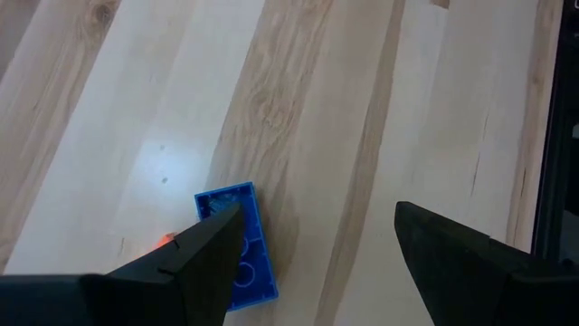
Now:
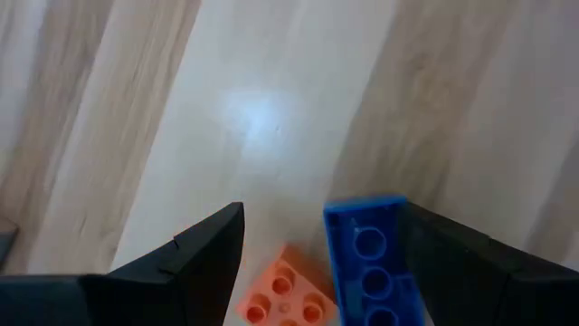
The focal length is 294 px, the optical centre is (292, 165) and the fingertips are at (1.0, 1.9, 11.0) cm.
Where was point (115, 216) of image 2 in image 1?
[10, 227]
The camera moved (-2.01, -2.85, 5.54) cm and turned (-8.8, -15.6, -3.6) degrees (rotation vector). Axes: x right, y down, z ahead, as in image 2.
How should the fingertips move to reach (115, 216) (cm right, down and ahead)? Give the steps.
In image 1: (10, 227)
Lens distortion: small
Corrected for the turn = (10, 227) rotated by (8.8, 15.6, 3.6) degrees = (136, 162)
Shift in y = 162 - 216 = -54 px
Pixels from centre = 162 - 165 = -3 px
Depth = (focal length * move down - pixels from centre * move ahead) / shift = (294 * (-2.85) - (-3) * 5.54) / (-54) = (-837.9 - (-16.62)) / (-54) = -821.28 / (-54) = 15.2 cm
Right of the camera = (x - centre x) * depth / focal length = (115 - 292) * 15.2 / 294 = -9.2 cm
Down from the camera = (y - centre y) * depth / focal length = (216 - 165) * 15.2 / 294 = 2.6 cm
Offset = (right, down, depth) - fingertips = (-9.2, 2.6, 15.2) - (1.0, 1.9, 11.0) = (-10.2, 0.7, 4.2) cm
Between the fingers? no
